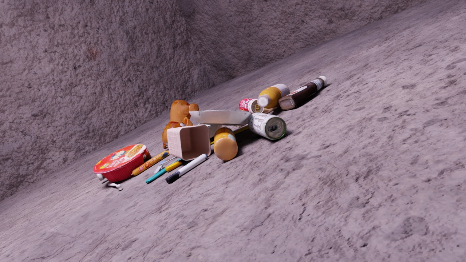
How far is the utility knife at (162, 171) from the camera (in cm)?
98.7
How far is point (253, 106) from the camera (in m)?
1.137
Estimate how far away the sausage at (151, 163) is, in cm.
115.5
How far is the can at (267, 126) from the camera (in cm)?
84.5
